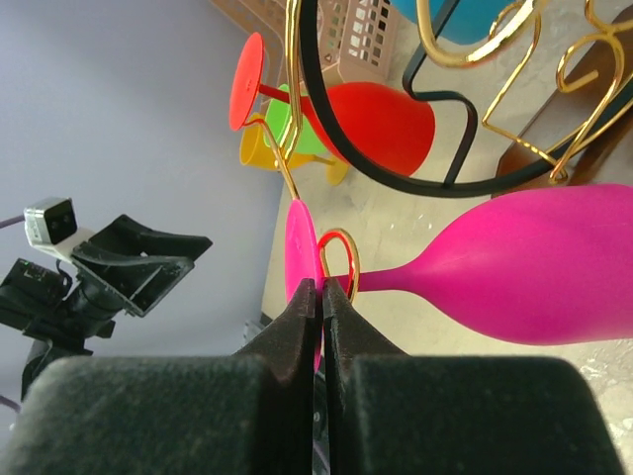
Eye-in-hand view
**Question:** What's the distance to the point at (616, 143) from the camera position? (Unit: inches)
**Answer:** Around 11.6 in.

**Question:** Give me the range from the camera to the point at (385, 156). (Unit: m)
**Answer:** 0.340 m.

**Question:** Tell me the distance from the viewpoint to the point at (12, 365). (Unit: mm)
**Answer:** The depth is 705 mm.

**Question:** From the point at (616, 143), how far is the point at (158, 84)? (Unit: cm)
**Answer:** Close to 78.2 cm.

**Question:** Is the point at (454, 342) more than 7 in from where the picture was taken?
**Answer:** yes

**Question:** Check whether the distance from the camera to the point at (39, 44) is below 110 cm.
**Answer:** yes

